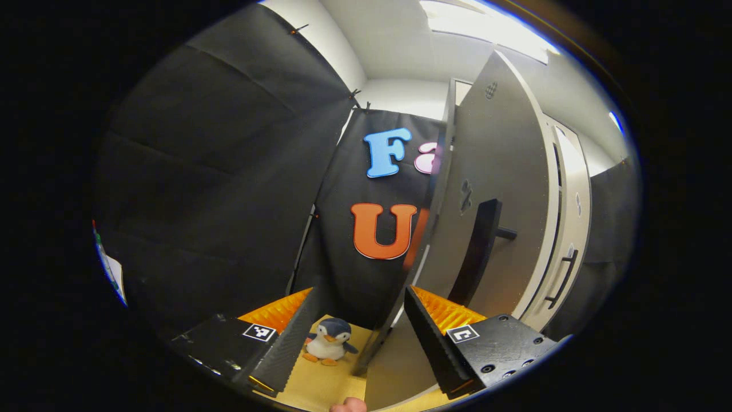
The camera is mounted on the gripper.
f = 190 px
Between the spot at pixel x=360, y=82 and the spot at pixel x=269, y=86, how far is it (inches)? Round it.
Somewhere around 51 inches.

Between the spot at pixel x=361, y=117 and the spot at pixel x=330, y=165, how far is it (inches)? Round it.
Somewhere around 16 inches.

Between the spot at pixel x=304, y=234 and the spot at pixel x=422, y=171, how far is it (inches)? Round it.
Somewhere around 26 inches.

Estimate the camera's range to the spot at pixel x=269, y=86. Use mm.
It's 505 millimeters away.

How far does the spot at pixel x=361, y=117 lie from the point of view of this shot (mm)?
Close to 976 millimeters.

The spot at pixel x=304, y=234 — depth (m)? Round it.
It's roughly 0.86 meters from the lens.

